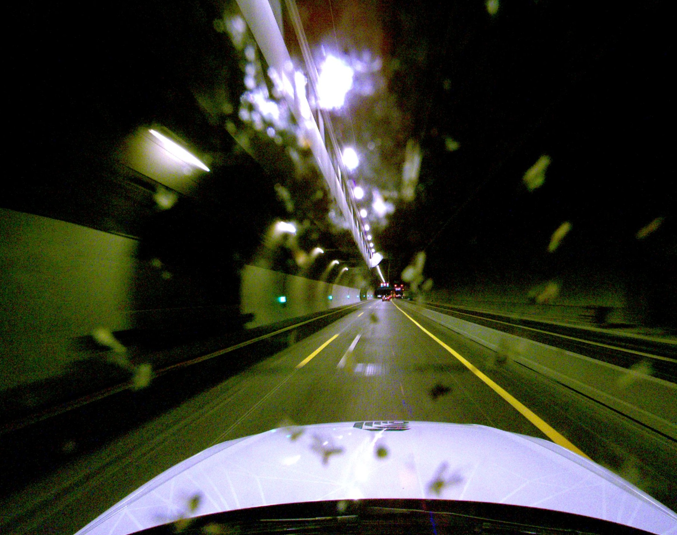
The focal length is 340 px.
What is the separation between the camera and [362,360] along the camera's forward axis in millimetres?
7948

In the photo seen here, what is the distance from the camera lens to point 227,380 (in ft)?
21.5

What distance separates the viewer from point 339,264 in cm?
3789

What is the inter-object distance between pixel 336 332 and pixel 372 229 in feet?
60.4

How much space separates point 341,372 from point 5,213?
6292mm

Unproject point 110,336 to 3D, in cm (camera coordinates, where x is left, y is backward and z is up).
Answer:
(523, -850, -161)

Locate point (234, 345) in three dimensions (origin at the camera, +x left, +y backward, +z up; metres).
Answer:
(3.31, -11.42, -2.54)

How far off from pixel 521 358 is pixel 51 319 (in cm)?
950

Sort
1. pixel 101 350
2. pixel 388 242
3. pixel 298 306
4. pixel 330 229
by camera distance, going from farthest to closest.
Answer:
1. pixel 388 242
2. pixel 298 306
3. pixel 330 229
4. pixel 101 350

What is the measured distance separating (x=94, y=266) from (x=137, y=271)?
9.89 feet

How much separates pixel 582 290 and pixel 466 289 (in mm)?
24805

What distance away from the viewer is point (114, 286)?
29.4 feet

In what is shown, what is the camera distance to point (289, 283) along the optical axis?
78.6 feet

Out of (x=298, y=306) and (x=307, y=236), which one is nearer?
(x=307, y=236)

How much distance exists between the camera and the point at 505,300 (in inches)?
1067

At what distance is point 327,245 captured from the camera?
24443mm

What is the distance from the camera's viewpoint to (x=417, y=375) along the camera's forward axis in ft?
20.5

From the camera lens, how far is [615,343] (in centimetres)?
906

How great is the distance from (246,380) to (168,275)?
25.7 ft

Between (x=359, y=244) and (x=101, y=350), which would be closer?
(x=101, y=350)

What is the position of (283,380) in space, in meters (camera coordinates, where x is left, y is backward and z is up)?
(0.97, -6.28, -2.06)

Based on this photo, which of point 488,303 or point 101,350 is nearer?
point 101,350

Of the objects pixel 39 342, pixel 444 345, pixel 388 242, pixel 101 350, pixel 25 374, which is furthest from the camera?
pixel 388 242
